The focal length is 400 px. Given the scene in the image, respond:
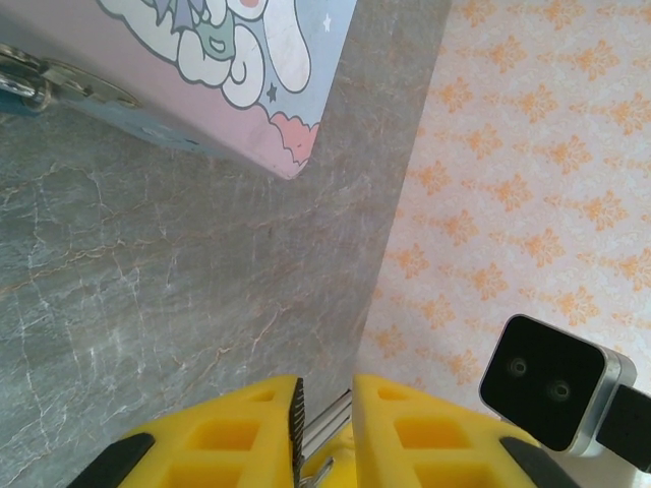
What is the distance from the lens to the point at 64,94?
0.100 meters

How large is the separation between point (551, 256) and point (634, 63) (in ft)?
0.964

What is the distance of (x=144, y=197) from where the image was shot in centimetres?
18.6

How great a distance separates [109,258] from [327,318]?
0.311 metres

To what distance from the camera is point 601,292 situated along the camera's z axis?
567mm

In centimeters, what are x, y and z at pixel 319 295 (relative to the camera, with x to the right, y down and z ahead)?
(-0.1, 5.3, 42.2)

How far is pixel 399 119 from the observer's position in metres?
0.513

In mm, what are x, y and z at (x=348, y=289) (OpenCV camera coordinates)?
(35, 56, 506)

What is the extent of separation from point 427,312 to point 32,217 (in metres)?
0.597

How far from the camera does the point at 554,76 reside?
601mm

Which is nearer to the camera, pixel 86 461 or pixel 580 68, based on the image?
pixel 86 461

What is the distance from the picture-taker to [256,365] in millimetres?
333

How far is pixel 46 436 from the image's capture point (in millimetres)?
171

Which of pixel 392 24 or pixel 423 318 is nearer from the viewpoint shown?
pixel 392 24

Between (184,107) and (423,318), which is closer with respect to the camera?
(184,107)

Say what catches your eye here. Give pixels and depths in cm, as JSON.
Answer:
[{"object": "key", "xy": [326, 422], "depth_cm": 55.9}]

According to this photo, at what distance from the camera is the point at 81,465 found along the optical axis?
193 millimetres

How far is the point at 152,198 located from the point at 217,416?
14.3 centimetres
